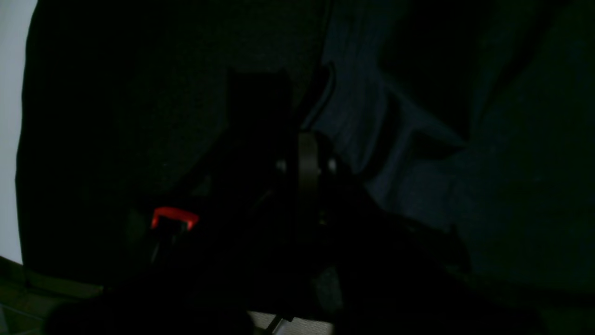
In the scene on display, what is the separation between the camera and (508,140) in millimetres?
148

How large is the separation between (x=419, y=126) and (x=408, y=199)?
45mm

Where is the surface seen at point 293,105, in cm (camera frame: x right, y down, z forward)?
(-0.6, -4.0, 15.8)

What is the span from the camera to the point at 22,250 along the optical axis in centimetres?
20.0

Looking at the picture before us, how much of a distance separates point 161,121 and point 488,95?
0.206 m

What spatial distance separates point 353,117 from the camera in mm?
152

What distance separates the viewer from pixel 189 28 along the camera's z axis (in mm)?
161

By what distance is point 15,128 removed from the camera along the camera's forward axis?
191mm

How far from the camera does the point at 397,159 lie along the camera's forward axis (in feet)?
0.505

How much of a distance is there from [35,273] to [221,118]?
0.671ft

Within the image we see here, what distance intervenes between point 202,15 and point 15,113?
0.561 ft

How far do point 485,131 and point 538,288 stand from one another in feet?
0.333

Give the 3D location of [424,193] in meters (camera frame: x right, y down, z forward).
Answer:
(0.077, 0.015, 0.159)

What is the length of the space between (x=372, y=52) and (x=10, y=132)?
0.897ft

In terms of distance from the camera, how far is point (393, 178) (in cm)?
15.6

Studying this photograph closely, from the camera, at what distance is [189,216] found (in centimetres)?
17.2

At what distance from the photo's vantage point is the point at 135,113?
6.84 inches

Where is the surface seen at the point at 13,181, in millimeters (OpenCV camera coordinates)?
(-228, 9, 194)
